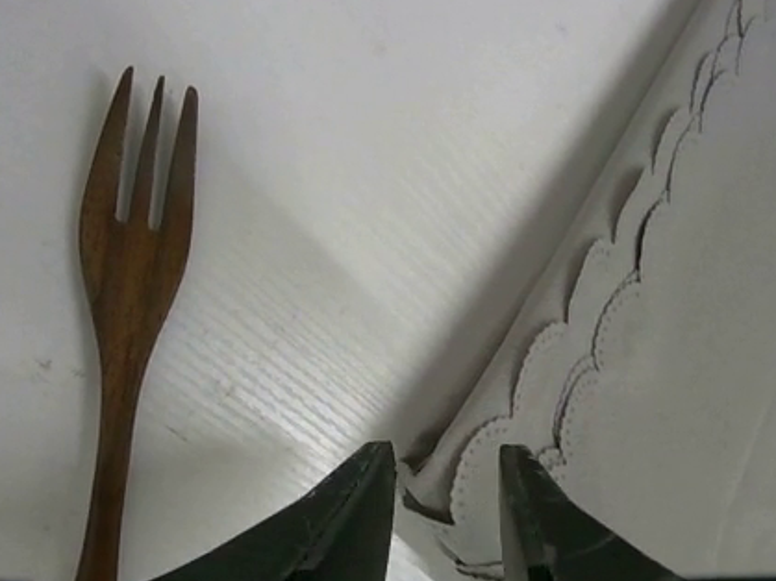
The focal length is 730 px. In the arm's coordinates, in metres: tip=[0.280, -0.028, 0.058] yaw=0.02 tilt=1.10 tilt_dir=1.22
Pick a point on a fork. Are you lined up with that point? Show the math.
Fork: at (132, 258)
Spot straight below the gripper: (346, 454)
Gap right in the picture ≈ -0.055 m
Gap up in the picture ≈ 0.045 m
Picture right, in the arm's axes = (cos(yaw), sin(yaw)) = (cos(0.02), sin(0.02)) = (1.000, 0.020)
Picture up, in the arm's axes = (-sin(yaw), cos(yaw)) = (-0.020, 1.000)
Move = gap right × picture right + gap up × picture up = -0.055 × (1.000, 0.020) + 0.045 × (-0.020, 1.000) = (-0.056, 0.044) m
Target = tip + move = (0.280, -0.028) + (-0.056, 0.044) = (0.224, 0.016) m
Distance to move = √((-0.056)² + 0.044²) = 0.071 m
Lined up (within 0.02 m)? 0.071 ≥ 0.02, so no
